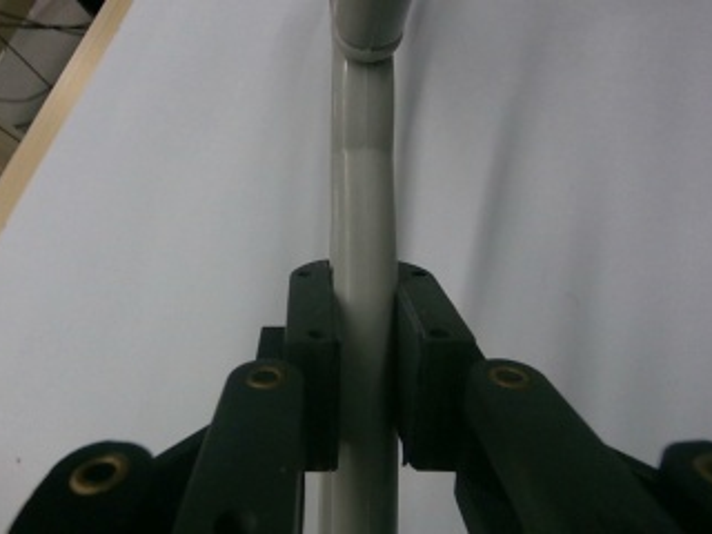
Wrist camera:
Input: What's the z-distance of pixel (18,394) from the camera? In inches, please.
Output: 10.5
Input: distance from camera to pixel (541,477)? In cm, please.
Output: 5.3
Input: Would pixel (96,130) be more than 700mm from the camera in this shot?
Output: Nope
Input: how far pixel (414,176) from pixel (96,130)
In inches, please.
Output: 10.5
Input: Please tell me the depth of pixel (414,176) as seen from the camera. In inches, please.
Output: 9.2
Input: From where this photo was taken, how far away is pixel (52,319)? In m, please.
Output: 0.285
